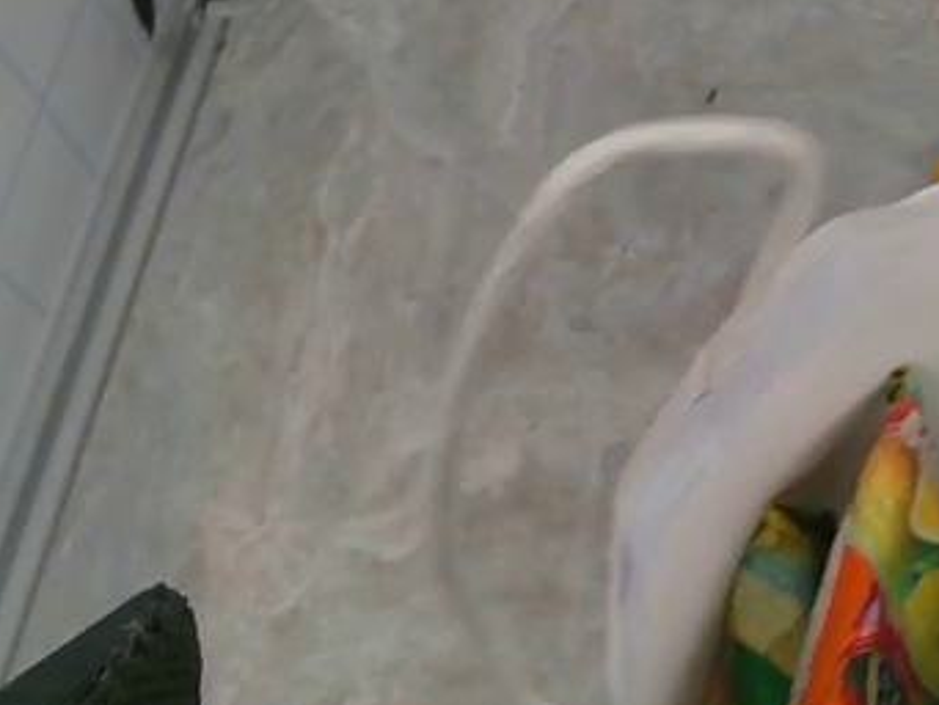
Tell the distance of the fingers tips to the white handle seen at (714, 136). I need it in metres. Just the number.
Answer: 0.446
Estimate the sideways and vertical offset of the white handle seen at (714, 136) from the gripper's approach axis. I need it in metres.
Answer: right by 0.069, down by 0.113
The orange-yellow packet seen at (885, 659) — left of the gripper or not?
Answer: no
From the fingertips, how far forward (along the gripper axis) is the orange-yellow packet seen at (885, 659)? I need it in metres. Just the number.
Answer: 0.136
